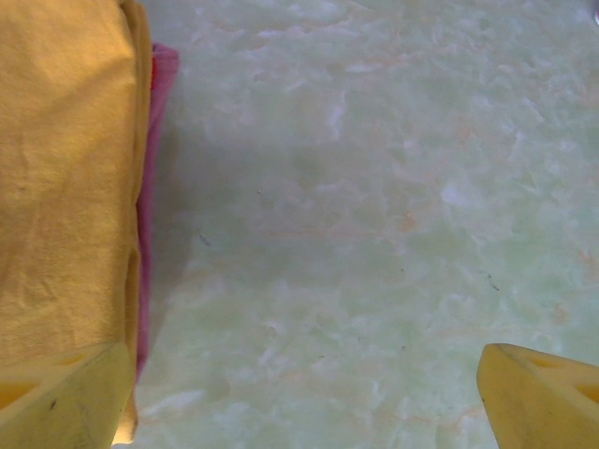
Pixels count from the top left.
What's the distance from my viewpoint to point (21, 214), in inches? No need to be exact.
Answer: I'd say 6 inches.
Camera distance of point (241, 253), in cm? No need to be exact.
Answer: Depth: 22 centimetres.
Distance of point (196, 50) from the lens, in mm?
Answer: 252 millimetres, roughly.
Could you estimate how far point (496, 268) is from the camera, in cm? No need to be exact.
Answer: The depth is 25 centimetres.
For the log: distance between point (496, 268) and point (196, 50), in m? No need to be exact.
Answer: My estimate is 0.25 metres.
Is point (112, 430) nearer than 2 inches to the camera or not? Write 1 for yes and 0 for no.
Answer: 0
